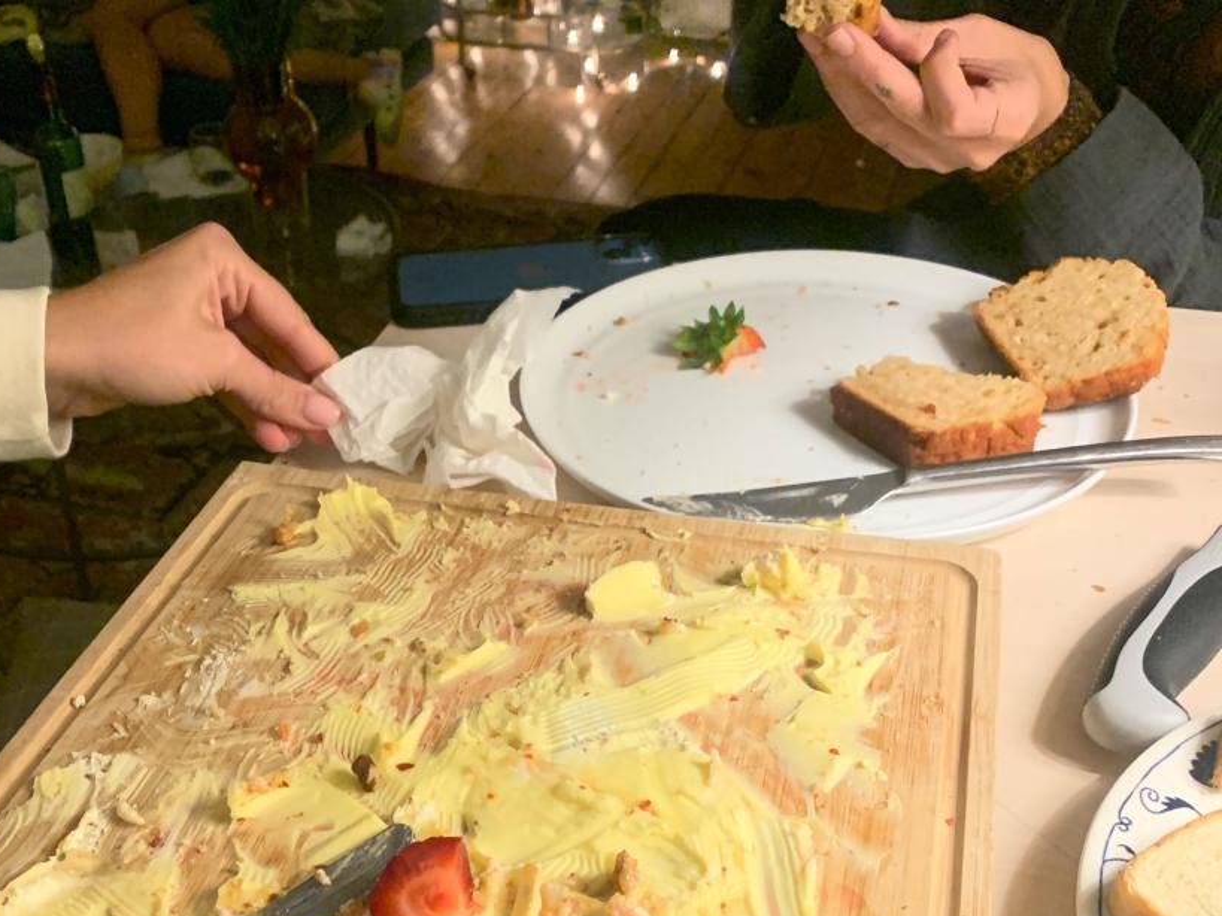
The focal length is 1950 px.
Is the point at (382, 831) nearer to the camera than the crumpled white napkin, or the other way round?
The point at (382, 831).

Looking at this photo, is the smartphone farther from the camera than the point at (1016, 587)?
Yes.

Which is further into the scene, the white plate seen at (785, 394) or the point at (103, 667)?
The white plate seen at (785, 394).

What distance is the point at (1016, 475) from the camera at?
~78.0 cm.

